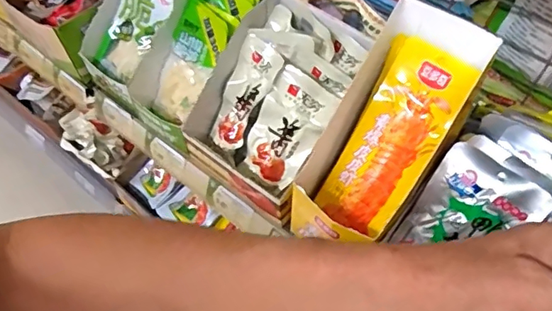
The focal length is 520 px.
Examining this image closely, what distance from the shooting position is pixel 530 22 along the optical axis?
49.5 centimetres

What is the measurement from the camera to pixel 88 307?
12.50 inches

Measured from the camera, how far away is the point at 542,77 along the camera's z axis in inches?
20.41

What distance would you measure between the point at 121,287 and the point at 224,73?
0.313 metres

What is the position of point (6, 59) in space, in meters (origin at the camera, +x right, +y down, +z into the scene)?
(-0.507, -0.180, 0.974)

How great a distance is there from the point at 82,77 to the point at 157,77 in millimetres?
132

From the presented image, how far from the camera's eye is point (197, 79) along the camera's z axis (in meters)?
0.616

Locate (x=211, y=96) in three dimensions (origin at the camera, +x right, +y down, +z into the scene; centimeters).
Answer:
(-7.3, -6.6, 58.1)

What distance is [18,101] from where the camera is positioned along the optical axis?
3.054 ft

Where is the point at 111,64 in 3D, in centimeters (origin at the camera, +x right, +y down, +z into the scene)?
(-20.9, -11.6, 65.9)

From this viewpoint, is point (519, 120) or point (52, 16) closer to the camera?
point (519, 120)

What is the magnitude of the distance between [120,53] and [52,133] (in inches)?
13.61

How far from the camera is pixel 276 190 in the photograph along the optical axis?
571mm

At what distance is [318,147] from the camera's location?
0.489 meters

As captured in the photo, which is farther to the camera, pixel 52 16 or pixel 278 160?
pixel 52 16

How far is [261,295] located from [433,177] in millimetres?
220

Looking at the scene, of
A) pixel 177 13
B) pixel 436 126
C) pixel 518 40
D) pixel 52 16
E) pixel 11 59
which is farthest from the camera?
pixel 11 59

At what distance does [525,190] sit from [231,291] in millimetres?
270

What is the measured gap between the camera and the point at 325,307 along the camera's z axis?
31.9 centimetres

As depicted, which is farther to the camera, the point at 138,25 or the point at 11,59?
the point at 11,59

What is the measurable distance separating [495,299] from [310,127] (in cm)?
29.0

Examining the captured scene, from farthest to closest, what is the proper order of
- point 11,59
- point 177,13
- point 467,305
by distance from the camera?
point 11,59
point 177,13
point 467,305

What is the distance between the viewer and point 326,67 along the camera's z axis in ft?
1.829
